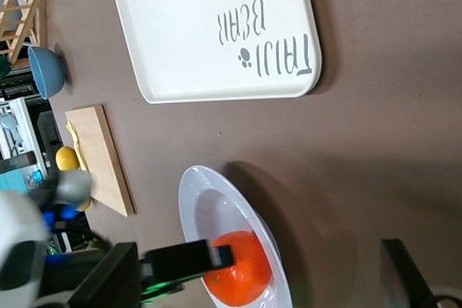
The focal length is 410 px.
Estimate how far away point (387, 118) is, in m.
0.280
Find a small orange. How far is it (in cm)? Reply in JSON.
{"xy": [237, 285], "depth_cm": 42.1}
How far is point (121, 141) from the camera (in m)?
0.795
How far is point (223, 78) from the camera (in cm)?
42.7
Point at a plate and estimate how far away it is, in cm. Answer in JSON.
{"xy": [214, 209], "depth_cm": 50.4}
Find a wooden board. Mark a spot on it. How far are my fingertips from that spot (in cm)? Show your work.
Where the fingertips would meet: at (261, 246), depth ≈ 16.4 cm
Wooden board: at (110, 191), depth ≈ 90.7 cm
Forward = object depth - fingertip depth = 90.7 - 16.4 = 74.3 cm
Right of the fingertips ≈ -38.5 cm
Down from the fingertips ≈ 15.0 cm
Straight-line distance = √(forward² + right² + down²) = √(74.3² + (-38.5)² + 15.0²) = 85.0 cm
